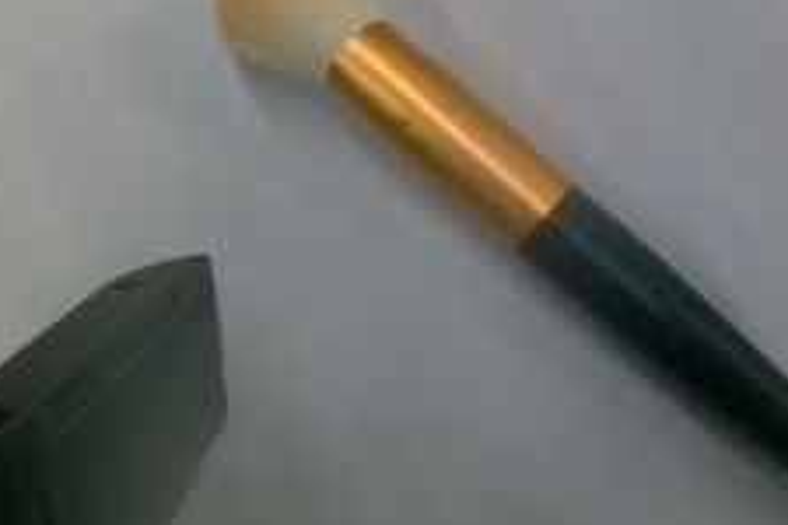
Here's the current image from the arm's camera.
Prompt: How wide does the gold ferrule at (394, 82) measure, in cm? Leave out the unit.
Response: 1.5

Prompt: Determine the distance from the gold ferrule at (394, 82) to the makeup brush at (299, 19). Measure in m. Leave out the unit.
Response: 0.019

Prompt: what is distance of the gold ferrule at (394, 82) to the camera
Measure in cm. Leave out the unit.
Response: 13.4

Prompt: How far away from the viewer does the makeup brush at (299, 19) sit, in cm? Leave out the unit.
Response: 13.2

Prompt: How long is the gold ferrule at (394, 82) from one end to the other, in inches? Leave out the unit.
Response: 1.8

